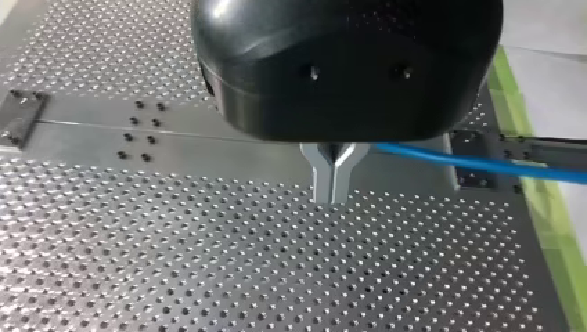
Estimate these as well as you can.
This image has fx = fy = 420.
How much distance separates the camera from the surface at 2,169? Answer in centimetres. Digits only. -> 52.7
Let me know the depth of the surface at 324,246. Answer in centimetres. Digits only. -> 50.5
Where along the depth axis is the surface at 493,281, counting from the camera? Answer in centimetres. Digits only. -> 50.0
Estimate the camera's range to the surface at 506,21. Answer in centimetres. Digits only. -> 78.8
For this image, is the surface at 525,152 less than 27 centimeters away from the camera? (Y/N) -> N
So how far away from us is the surface at 547,264 in this picture? Answer in centimetres. Digits only. -> 51.8
does the surface at 134,252 sit further than 93 centimeters away from the lens
(Y/N) -> N
Please determine how far apart the surface at 506,21 and the surface at 525,152 are. Answer in centimetres. Digits only. -> 31.6
